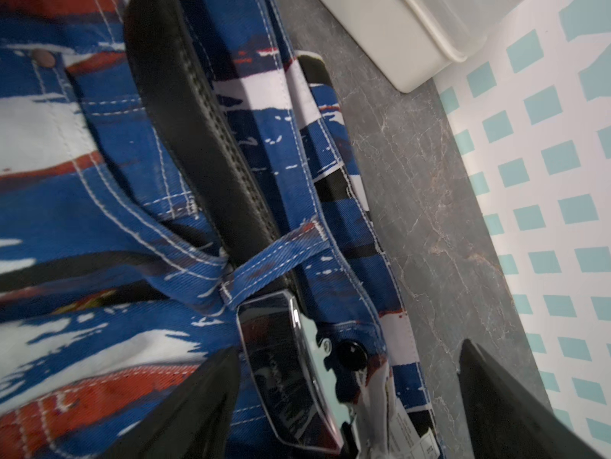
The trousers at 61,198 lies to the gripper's left.
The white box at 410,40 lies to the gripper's right.
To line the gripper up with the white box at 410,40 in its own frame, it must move 127 mm up.
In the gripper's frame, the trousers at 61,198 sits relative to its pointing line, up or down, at 51 mm up.
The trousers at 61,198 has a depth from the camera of 103 mm.
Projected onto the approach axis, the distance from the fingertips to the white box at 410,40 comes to 238 mm.
